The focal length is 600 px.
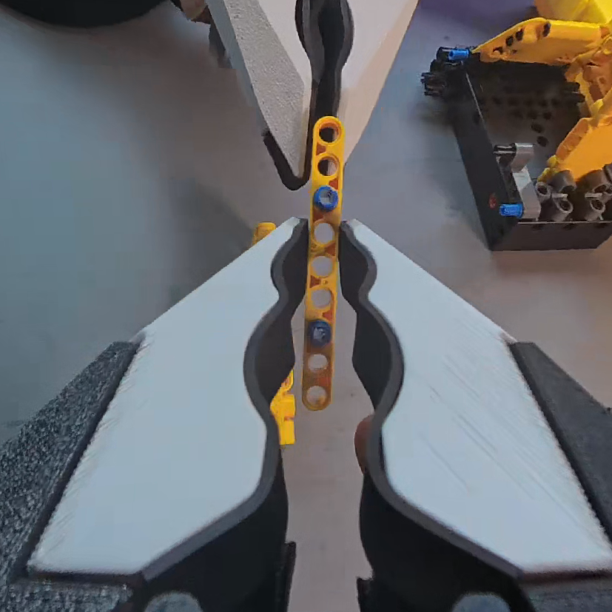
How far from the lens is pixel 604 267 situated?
0.274m

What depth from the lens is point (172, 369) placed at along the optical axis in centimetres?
9.1

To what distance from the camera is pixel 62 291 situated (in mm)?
223

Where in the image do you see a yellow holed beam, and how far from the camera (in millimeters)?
(323, 264), 150 millimeters

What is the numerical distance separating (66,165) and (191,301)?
0.169 metres

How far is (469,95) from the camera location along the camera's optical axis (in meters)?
0.274

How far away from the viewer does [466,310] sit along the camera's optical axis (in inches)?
4.02

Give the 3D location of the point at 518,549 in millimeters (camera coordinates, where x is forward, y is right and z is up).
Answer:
(65, 23, -26)

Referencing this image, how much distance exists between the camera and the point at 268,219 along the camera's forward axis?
0.252 m

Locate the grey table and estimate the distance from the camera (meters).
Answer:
(7, 187), 0.236 meters

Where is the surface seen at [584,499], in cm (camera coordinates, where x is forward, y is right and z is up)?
(7.0, 3.3, -2.3)

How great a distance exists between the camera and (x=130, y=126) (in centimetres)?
25.9

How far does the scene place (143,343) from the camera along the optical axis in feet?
0.317
